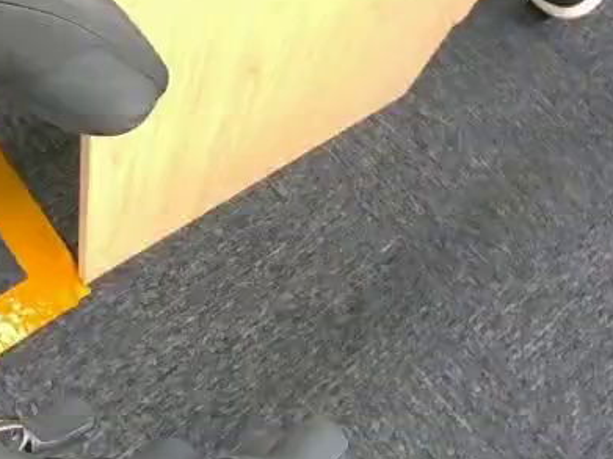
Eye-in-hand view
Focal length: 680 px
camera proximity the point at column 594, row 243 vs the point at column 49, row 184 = point at column 49, row 184
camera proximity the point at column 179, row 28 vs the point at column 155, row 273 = point at column 179, row 28
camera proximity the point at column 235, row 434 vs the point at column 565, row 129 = point at column 235, row 434
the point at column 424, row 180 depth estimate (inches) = 37.3
